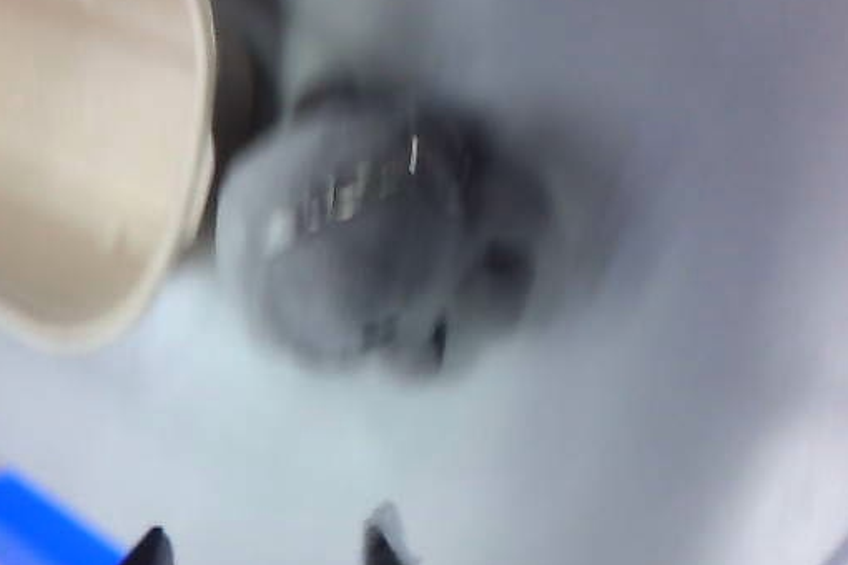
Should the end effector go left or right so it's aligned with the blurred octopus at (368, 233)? right
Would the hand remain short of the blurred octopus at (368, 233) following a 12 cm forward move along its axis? no
